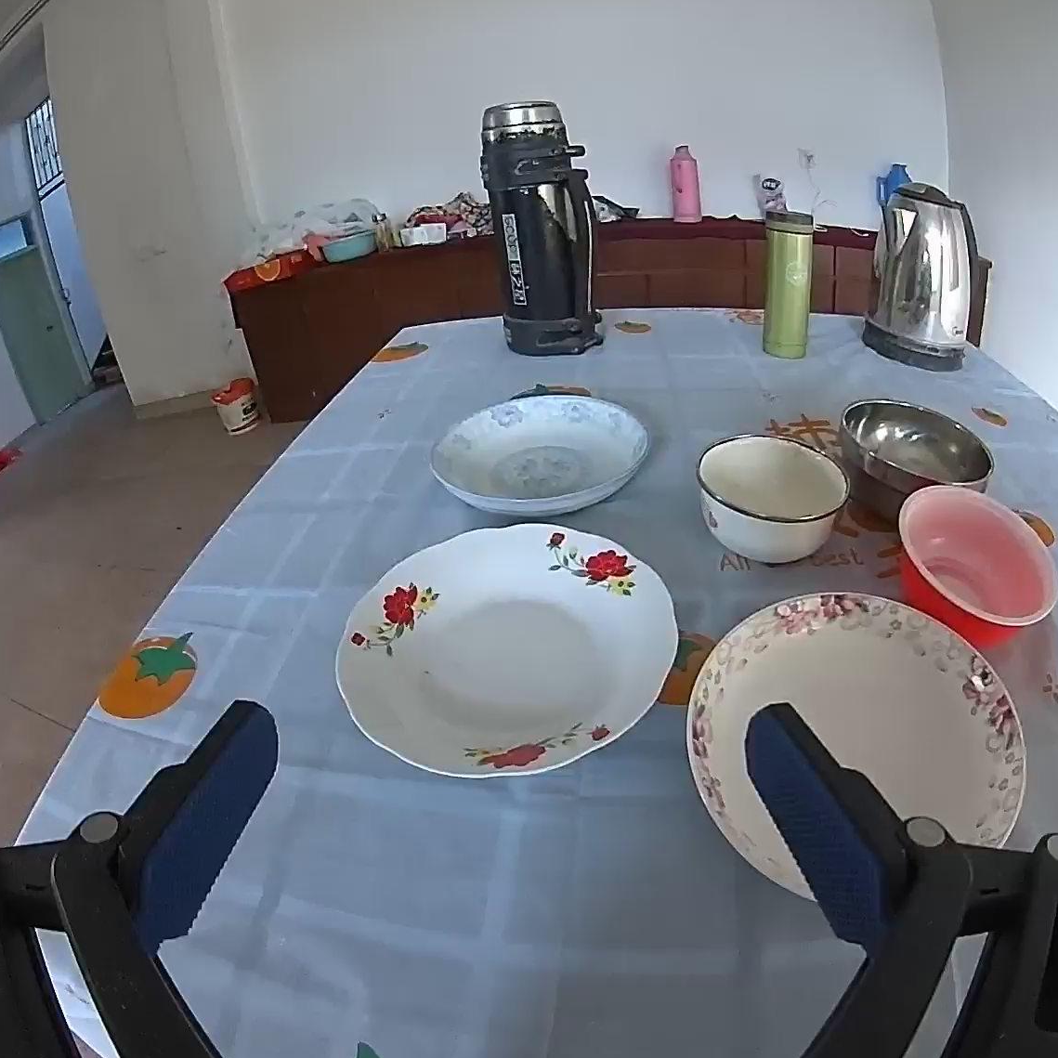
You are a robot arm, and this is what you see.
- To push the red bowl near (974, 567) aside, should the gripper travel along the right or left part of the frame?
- Right.
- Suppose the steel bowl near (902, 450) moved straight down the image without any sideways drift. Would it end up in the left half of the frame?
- No.
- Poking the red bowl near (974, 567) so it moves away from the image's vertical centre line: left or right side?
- Left.
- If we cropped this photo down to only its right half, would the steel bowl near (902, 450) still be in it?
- Yes.
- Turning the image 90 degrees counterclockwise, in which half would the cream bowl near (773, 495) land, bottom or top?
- Top.
